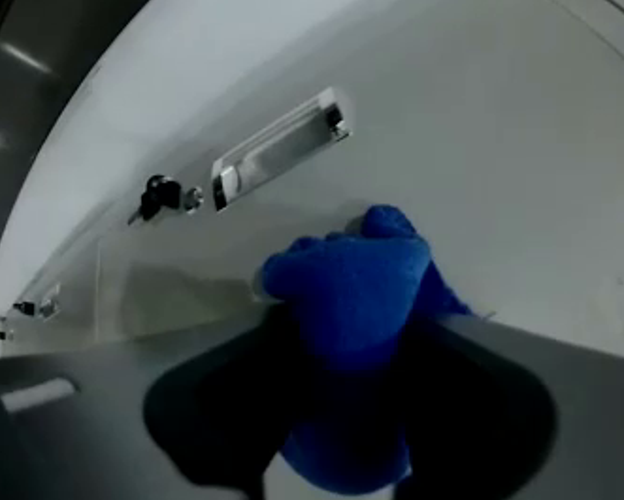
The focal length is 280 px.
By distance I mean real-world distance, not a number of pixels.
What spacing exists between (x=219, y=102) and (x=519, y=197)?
0.833 feet

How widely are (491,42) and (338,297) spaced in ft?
0.50

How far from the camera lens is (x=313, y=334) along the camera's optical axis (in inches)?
3.43

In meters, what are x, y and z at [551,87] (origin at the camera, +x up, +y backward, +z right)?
(0.069, -0.090, 0.112)

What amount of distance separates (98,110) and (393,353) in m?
0.30

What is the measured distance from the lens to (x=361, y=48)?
0.15m

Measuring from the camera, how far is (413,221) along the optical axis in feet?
0.40

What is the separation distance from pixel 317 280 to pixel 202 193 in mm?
149

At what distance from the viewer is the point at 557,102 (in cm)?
8.9

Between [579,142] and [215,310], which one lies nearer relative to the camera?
[579,142]

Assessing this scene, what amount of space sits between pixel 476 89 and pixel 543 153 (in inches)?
1.87

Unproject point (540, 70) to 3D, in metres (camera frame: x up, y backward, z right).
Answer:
(0.081, -0.093, 0.112)

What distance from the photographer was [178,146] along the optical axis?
0.28 metres

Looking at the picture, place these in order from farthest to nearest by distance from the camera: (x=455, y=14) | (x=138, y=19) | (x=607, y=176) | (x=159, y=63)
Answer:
1. (x=159, y=63)
2. (x=138, y=19)
3. (x=455, y=14)
4. (x=607, y=176)

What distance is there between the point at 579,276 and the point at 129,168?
15.03 inches

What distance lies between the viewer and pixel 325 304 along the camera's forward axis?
0.09 m

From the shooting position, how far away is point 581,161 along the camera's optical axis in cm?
8.3

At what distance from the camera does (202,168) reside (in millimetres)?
210

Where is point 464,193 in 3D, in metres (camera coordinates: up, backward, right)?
(0.022, -0.110, 0.066)

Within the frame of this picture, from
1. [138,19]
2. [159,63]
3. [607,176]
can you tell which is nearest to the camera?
[607,176]

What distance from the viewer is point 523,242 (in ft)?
0.32

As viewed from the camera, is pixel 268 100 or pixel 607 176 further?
pixel 268 100
